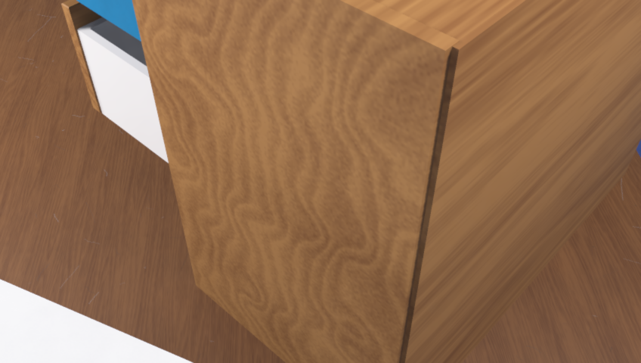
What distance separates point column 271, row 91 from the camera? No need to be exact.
About 41 cm

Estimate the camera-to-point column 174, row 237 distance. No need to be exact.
About 75 cm

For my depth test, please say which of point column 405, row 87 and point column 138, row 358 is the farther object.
Point column 138, row 358

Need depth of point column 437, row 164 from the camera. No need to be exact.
About 35 cm

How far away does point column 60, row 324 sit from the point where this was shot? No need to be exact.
About 40 cm

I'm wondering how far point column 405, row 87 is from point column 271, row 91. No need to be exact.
About 11 cm

